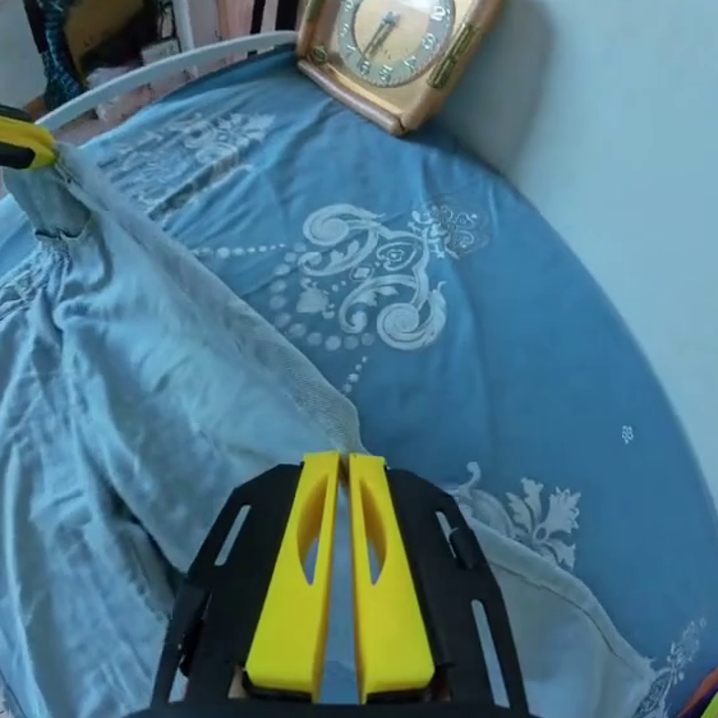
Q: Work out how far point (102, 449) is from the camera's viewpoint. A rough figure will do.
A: 11 inches.
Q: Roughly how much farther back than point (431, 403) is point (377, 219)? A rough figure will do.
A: 4 inches.
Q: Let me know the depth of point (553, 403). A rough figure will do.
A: 15 inches.
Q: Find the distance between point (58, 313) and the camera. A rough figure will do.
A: 13 inches.
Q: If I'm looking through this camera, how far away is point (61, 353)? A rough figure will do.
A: 13 inches.
